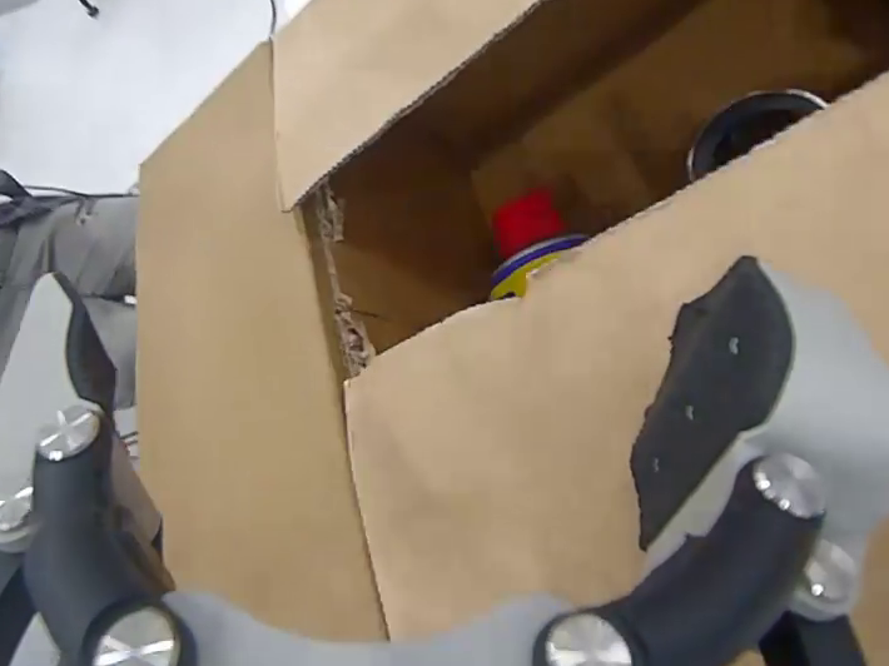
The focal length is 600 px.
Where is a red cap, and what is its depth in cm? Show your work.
Location: (525, 222)
Edges: (494, 236), (554, 208)
Span in pixels = sqrt((554 - 494)**2 + (236 - 208)**2) = 66 px
Actual span ~ 3.3 cm
Depth = focal length * actual span / span in pixels = 600 * 3.3 / 66 = 30.0 cm
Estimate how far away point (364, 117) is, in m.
0.229
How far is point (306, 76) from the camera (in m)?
0.265
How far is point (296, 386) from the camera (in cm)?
21.4
